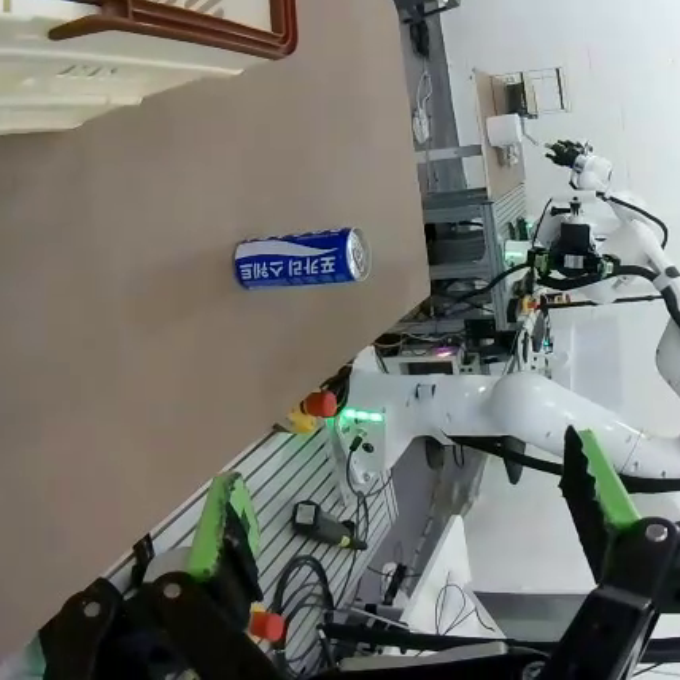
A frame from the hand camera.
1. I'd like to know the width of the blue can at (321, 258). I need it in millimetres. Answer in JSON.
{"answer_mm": 49}
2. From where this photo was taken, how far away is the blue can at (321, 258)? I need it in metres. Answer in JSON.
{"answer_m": 0.535}
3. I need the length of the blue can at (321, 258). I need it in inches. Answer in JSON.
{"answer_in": 5.4}
